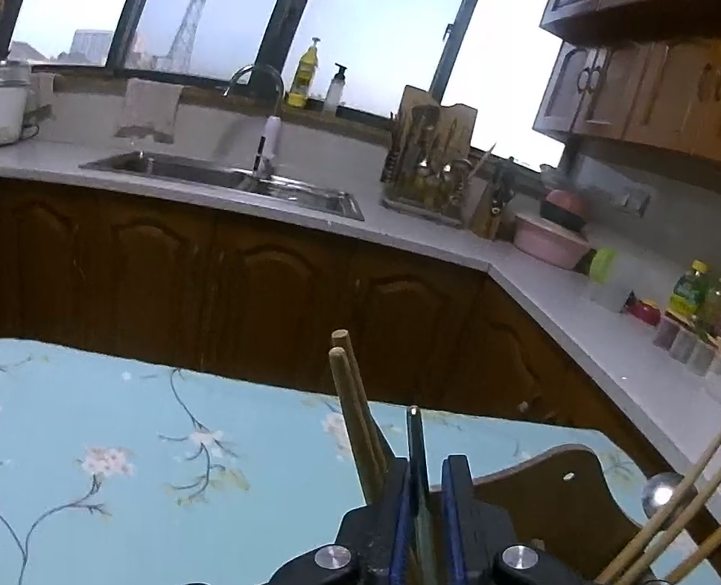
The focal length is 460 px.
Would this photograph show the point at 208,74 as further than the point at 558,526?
Yes

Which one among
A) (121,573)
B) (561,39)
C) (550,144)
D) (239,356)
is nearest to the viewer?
(121,573)

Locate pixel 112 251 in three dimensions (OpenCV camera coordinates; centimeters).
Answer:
(-64.7, -12.3, 107.1)

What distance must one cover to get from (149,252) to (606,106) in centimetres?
138.0

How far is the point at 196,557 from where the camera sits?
26.0cm

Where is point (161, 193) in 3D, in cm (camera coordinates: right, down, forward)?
(-49.0, -25.0, 103.8)

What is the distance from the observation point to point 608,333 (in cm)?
88.0

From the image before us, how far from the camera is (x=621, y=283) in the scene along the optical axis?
1.102 m

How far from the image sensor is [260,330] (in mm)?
1194

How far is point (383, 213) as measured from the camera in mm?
1427

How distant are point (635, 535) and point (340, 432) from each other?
0.302 metres

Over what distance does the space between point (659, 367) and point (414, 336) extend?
65.1cm

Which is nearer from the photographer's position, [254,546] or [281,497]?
[254,546]

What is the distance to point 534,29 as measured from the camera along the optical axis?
1.623 metres

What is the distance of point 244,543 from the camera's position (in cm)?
28.4

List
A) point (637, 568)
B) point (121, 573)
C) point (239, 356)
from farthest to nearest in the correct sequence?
point (239, 356)
point (121, 573)
point (637, 568)

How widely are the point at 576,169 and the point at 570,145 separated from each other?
108 mm

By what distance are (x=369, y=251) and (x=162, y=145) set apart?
925mm

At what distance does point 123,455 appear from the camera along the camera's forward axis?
32.5cm

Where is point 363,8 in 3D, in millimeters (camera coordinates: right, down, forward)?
(-28, -1133, 1578)

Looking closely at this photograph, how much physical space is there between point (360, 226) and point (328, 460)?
2.710 ft

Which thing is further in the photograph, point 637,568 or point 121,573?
point 121,573

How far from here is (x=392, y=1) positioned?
5.173ft
